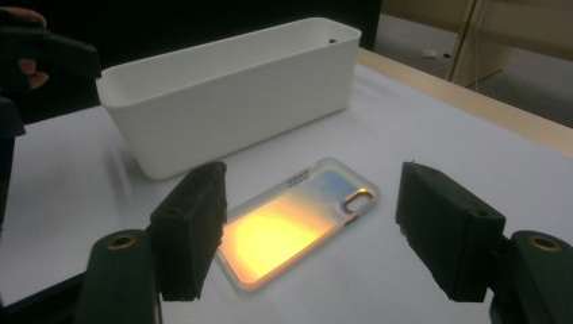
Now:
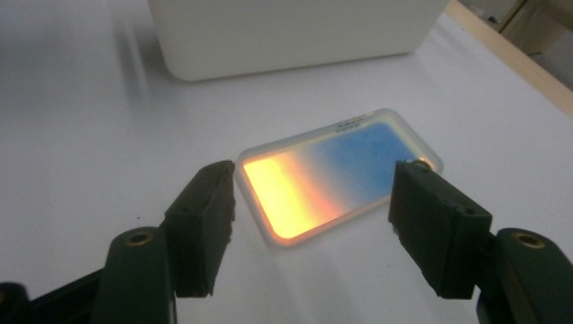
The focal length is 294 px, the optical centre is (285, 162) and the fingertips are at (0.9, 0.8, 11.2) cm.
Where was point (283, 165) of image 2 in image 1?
[245, 223]
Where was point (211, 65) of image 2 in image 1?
[176, 162]
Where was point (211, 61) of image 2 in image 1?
[175, 159]
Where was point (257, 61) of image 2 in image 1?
[213, 149]
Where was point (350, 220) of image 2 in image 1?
[309, 253]
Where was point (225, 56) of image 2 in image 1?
[185, 152]
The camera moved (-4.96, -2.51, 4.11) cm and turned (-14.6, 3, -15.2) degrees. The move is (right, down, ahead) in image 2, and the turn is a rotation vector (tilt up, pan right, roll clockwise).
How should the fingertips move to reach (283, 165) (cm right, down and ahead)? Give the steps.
Match in image 1: (245, 223)
Lens distortion: small
With the camera's turn undone = (245, 223) rotated by (14.6, -3, 15.2) degrees = (225, 134)
Disparity in x = 225 - 283 = -58 px
Pixels from centre = 225 - 285 = -60 px
Depth = (focal length * move right - pixels from centre * move ahead) / disparity = (294 * (-4.96) - (-60) * 4.11) / (-58) = (-1458.24 - (-246.6)) / (-58) = -1211.64 / (-58) = 20.9 cm
Right of the camera = (x - centre x) * depth / focal length = (283 - 285) * 20.9 / 294 = -0.1 cm
Down from the camera = (y - centre y) * depth / focal length = (165 - 162) * 20.9 / 294 = 0.2 cm
Offset = (right, down, depth) - fingertips = (-0.1, 0.2, 20.9) - (0.9, 0.8, 11.2) = (-1.0, -0.6, 9.7) cm
Between the fingers? no
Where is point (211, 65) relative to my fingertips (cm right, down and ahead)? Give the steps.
Match in image 1: (176, 162)
Lens distortion: small
With the camera's turn undone = (176, 162) rotated by (14.6, -3, 15.2) degrees = (167, 52)
Disparity in x = 167 - 211 = -44 px
Pixels from centre = 167 - 285 = -118 px
Depth = (focal length * move right - pixels from centre * move ahead) / disparity = (294 * (-4.96) - (-118) * 4.11) / (-44) = (-1458.24 - (-484.98)) / (-44) = -973.26 / (-44) = 22.1 cm
Right of the camera = (x - centre x) * depth / focal length = (211 - 285) * 22.1 / 294 = -5.6 cm
Down from the camera = (y - centre y) * depth / focal length = (65 - 162) * 22.1 / 294 = -7.3 cm
Offset = (right, down, depth) - fingertips = (-5.6, -7.3, 22.1) - (0.9, 0.8, 11.2) = (-6.5, -8.1, 10.9) cm
Between the fingers? no
